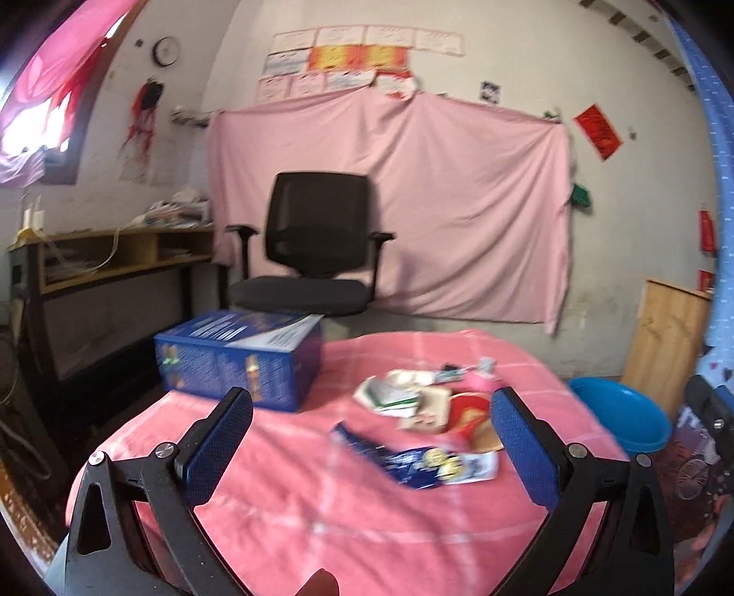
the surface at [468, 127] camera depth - 1120 millimetres
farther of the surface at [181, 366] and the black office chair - the black office chair
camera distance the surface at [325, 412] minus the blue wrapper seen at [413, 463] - 78 millimetres
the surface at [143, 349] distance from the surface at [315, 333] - 1371 millimetres
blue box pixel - [239, 358]
